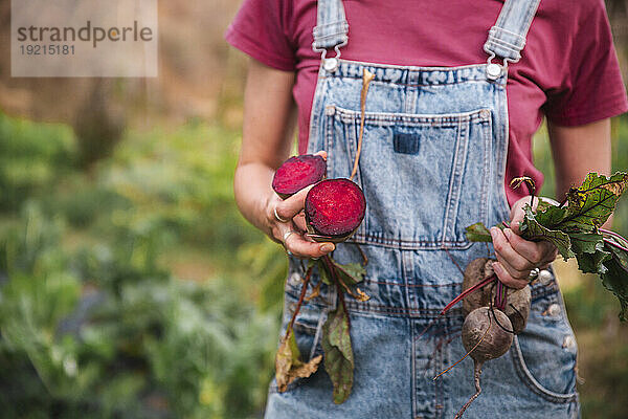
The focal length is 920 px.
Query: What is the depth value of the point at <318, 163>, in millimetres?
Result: Estimated at 1075 millimetres.
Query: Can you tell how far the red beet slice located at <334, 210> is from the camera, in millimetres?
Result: I'd estimate 1029 millimetres.
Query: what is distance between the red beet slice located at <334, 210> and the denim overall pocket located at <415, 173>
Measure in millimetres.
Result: Best guess: 147 millimetres.
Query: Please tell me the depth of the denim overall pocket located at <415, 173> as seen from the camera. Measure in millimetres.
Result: Close to 1127 millimetres.
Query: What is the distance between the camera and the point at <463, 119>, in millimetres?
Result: The depth is 1110 millimetres.
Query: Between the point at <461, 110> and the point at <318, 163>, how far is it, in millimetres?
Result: My estimate is 188 millimetres.
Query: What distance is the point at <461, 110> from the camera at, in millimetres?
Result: Roughly 1114 millimetres from the viewpoint.
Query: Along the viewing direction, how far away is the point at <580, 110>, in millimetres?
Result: Estimated at 1184 millimetres.
